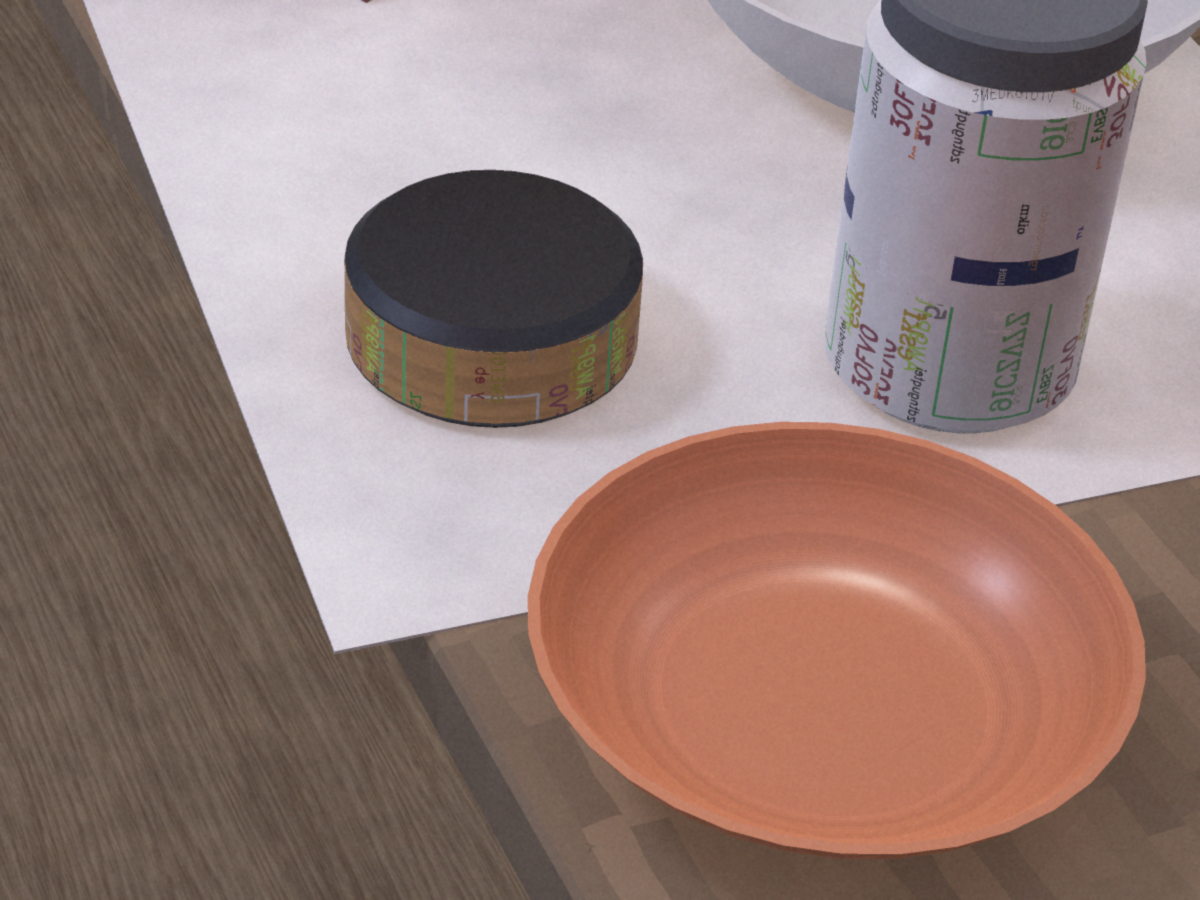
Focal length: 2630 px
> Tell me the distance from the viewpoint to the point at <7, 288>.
It's roughly 192cm from the lens.
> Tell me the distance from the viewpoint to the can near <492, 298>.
It's roughly 73cm from the lens.
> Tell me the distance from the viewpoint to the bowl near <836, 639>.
It's roughly 67cm from the lens.
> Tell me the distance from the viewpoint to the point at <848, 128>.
It's roughly 87cm from the lens.
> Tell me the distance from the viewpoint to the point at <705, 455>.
It's roughly 69cm from the lens.
